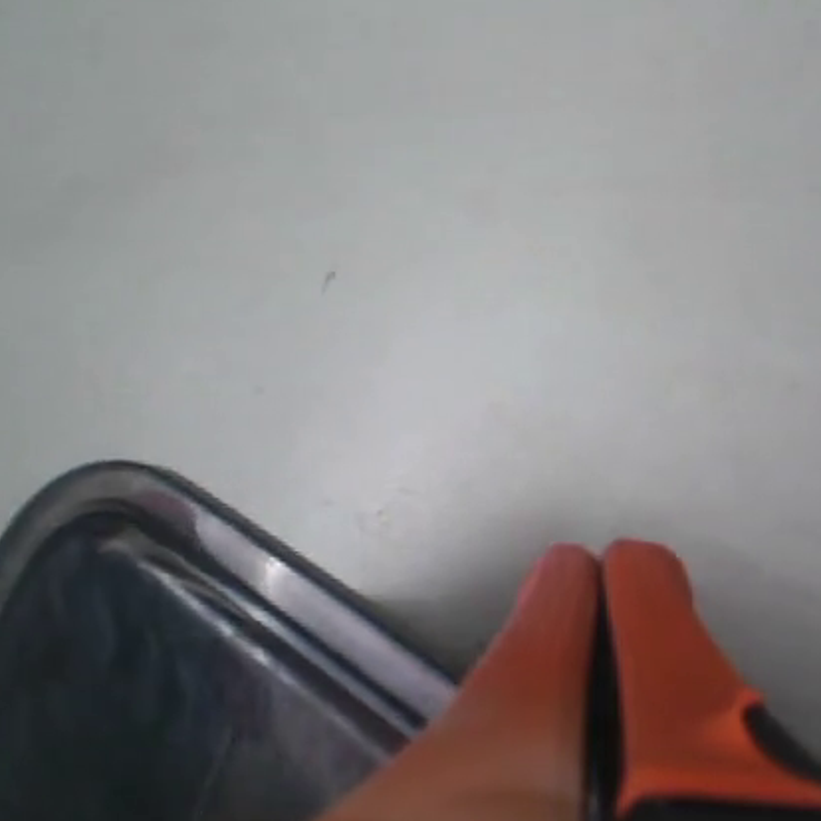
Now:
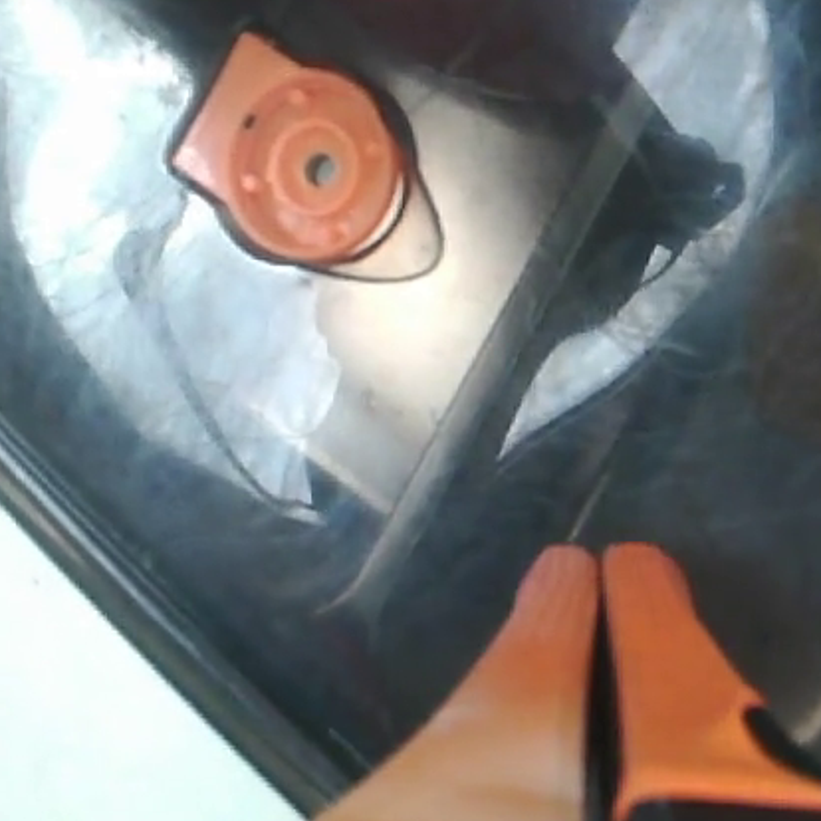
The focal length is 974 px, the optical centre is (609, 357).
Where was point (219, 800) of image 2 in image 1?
out of view
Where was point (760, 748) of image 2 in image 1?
on the gripper
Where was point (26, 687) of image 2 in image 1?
out of view
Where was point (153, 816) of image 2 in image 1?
out of view
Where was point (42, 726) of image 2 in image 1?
out of view
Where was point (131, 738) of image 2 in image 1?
out of view
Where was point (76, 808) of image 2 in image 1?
out of view
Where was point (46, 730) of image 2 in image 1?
out of view
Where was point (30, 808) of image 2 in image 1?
out of view
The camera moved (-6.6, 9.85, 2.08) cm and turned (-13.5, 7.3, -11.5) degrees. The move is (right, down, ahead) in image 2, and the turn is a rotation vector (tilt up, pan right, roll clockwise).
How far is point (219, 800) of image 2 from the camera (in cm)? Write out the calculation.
Same point in image 1: out of view, so can't triangulate
Depth by eye ≈ 22.9 cm
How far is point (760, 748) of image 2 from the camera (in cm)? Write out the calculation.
Same point in image 1: it moves with the camera, so can't triangulate
Depth by eye ≈ 7.5 cm
